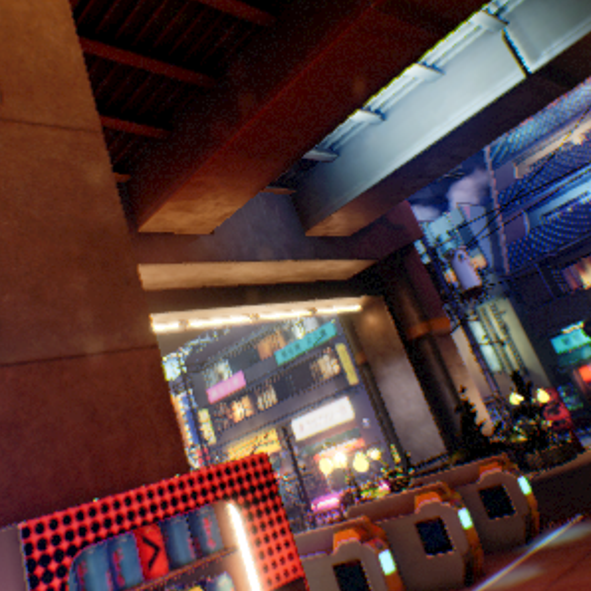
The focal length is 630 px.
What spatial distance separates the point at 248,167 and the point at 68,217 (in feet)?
30.6

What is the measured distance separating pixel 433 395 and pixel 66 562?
1946 centimetres

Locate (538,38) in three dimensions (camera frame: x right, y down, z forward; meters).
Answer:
(5.00, -5.38, 12.92)

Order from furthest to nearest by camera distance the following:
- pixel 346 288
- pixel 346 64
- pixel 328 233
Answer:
1. pixel 346 288
2. pixel 328 233
3. pixel 346 64

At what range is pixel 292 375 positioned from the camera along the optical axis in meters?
44.4

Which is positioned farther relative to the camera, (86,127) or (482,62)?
(482,62)

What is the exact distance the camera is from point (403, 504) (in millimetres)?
9828

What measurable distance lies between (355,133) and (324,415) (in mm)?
28153

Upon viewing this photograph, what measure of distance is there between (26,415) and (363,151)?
46.1ft

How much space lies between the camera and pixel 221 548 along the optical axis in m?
2.78

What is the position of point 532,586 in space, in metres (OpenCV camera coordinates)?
(2.61, 3.17, 7.97)

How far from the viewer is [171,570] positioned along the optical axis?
8.73 feet

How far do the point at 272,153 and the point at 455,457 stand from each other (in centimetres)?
961

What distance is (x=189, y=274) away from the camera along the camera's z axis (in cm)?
1513

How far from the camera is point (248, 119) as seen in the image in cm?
1114

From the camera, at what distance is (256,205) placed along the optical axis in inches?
661

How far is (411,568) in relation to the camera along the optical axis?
9567mm

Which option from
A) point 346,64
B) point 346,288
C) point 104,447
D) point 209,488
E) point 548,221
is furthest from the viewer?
point 548,221

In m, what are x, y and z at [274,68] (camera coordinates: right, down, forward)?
(-0.38, -4.00, 10.62)

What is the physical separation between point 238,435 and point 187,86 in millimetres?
38133

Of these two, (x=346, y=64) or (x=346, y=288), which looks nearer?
(x=346, y=64)

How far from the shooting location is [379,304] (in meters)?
21.5

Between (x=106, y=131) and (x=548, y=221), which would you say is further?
(x=548, y=221)
